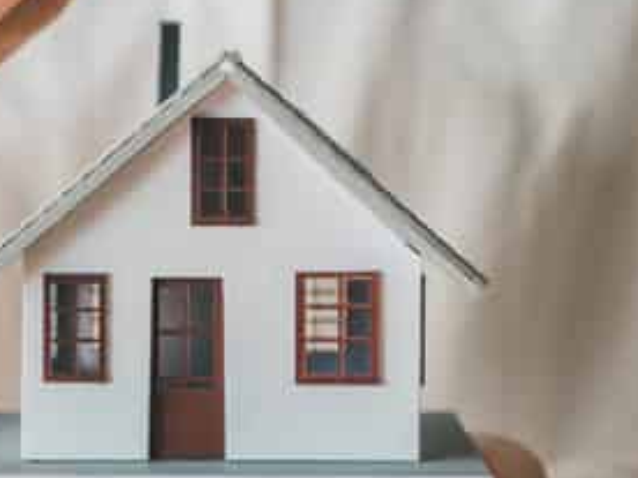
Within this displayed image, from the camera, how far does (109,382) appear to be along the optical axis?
21.1 inches

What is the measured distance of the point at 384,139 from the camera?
2.38ft

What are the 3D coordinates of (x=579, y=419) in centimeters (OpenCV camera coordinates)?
(10, 7, 77)

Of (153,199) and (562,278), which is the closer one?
(153,199)

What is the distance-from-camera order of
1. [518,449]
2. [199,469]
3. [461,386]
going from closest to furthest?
[199,469]
[518,449]
[461,386]

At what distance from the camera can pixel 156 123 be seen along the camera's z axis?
53cm

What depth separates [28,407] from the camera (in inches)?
20.8

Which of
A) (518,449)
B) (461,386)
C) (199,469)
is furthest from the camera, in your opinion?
(461,386)

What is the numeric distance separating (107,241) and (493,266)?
225 millimetres

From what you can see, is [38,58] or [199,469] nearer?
[199,469]

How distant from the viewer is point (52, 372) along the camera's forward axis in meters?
0.53

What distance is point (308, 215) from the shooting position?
0.54 metres

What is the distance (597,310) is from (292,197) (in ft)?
0.83

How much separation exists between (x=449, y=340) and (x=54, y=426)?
24 centimetres

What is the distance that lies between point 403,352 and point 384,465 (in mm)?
39

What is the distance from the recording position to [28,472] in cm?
49

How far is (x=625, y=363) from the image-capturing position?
0.77 metres

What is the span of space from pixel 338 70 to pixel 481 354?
4.6 inches

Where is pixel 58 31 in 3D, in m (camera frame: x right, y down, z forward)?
(-0.09, -0.07, 0.71)

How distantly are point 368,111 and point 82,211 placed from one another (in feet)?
0.68

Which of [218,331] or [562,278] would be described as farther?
[562,278]

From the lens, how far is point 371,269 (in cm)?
54

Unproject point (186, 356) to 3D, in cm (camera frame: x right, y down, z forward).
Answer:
(-4, 3, 54)
